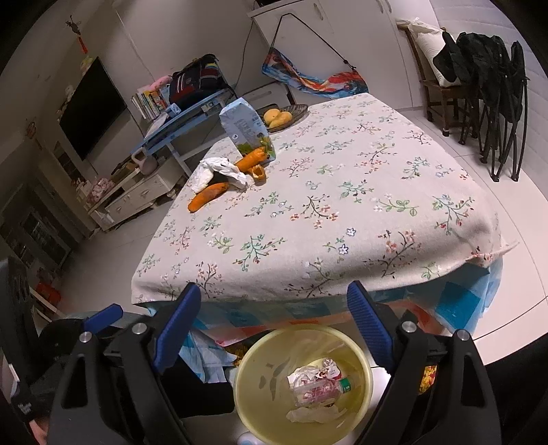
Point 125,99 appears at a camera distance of 128.1 cm.
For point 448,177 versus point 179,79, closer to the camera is point 448,177.
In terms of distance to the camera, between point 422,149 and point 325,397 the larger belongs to point 325,397.
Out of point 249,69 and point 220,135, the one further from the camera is point 220,135.
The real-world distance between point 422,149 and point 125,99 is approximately 218.8 cm.
